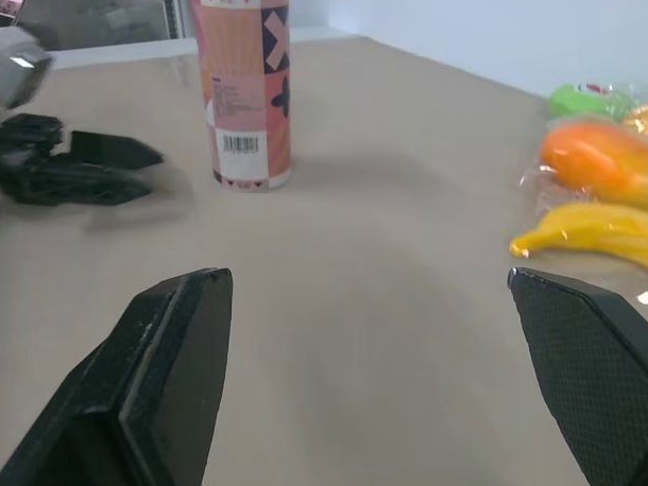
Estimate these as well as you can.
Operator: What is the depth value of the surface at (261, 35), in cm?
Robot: approximately 28.9cm
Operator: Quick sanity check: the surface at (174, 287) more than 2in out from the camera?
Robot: yes
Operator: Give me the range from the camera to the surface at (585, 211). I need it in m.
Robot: approximately 0.302m
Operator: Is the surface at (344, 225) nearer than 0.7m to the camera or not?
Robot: yes
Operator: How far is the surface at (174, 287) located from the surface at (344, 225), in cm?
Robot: approximately 24.5cm
